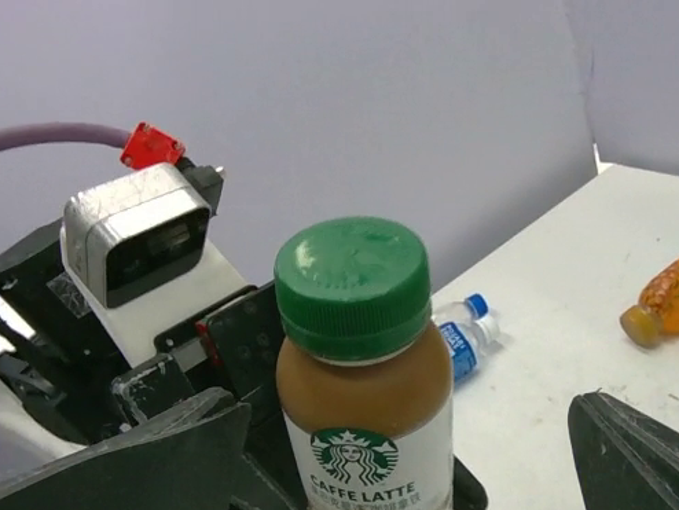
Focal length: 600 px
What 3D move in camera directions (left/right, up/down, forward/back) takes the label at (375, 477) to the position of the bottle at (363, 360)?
2 mm to the left / 35 mm up / 22 mm back.
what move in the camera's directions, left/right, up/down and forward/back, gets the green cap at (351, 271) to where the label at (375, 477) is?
4 mm to the right / 57 mm down / 27 mm forward.
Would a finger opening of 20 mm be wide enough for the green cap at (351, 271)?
No.
